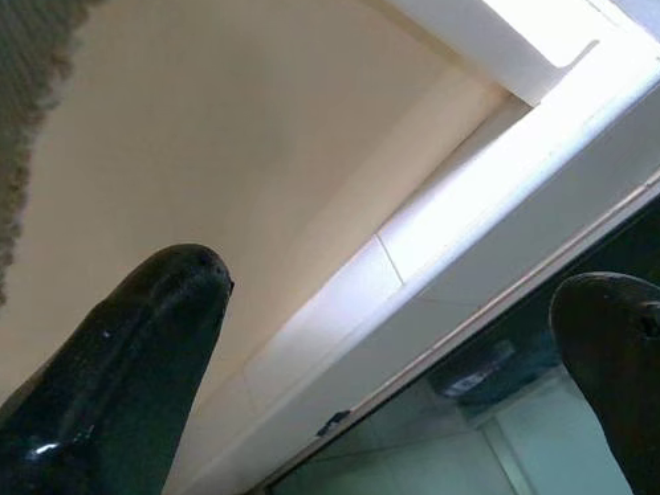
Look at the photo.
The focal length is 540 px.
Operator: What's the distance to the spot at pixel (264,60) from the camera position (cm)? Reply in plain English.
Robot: It's 35.4 centimeters away.
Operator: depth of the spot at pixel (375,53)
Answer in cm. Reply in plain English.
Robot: 37.3 centimeters from the camera.
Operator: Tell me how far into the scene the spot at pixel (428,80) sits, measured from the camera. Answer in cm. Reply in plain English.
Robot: Looks like 41.0 centimeters.
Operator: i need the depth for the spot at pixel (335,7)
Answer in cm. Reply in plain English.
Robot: 33.2 centimeters, roughly.
